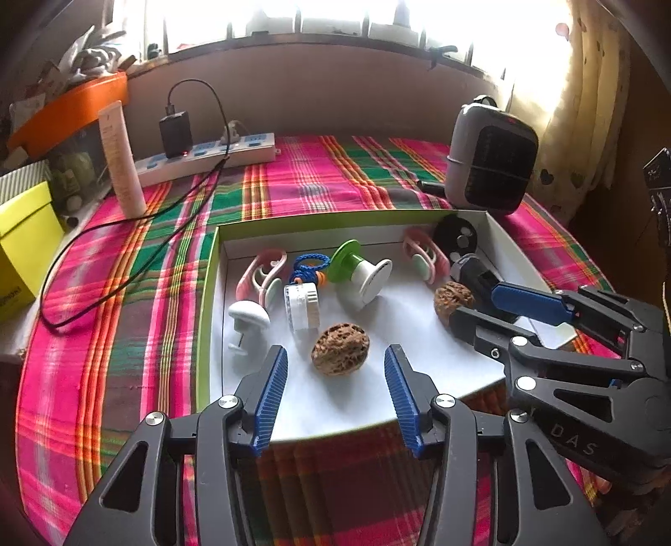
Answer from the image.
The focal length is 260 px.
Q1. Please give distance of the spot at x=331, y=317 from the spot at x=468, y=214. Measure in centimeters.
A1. 16.1

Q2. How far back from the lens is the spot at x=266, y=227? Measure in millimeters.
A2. 181

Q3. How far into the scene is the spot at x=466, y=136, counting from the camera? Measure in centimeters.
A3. 21.4

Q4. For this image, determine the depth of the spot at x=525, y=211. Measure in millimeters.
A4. 319

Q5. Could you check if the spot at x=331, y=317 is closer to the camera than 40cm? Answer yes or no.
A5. yes

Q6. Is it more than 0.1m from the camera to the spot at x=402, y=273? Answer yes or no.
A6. yes

